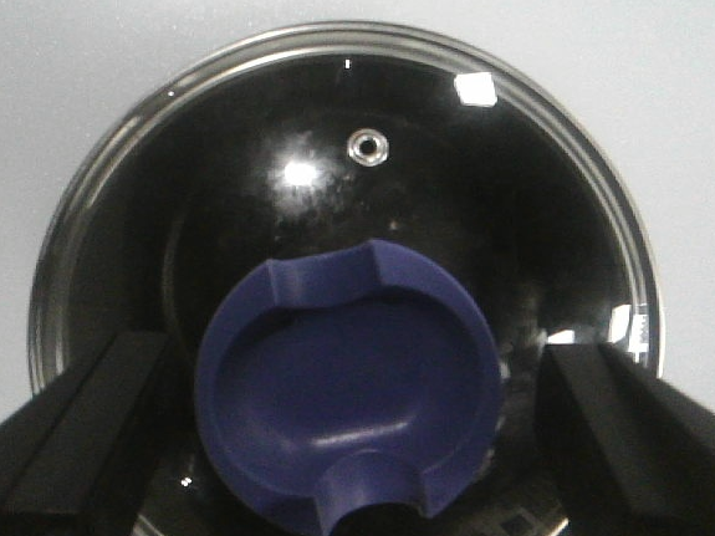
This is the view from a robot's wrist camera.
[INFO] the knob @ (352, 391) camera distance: 5 in
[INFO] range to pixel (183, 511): 7 in
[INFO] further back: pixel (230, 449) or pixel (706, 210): pixel (706, 210)
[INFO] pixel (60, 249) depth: 6 in
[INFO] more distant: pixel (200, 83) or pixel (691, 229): pixel (691, 229)
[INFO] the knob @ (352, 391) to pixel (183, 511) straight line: 3 in
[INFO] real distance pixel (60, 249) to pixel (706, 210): 10 in
